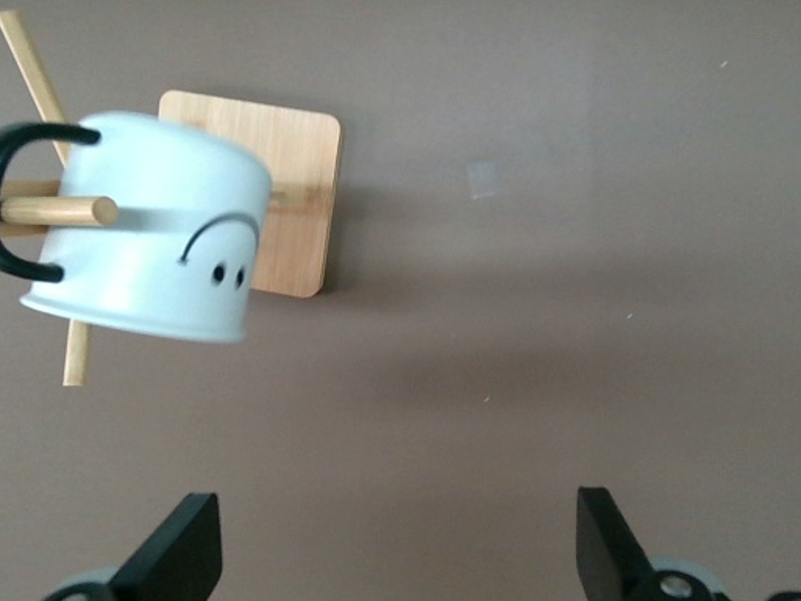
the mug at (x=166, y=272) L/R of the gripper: left
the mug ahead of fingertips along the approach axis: 92 millimeters
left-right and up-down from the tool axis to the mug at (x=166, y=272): 104 millimeters to the left; 56 millimeters up
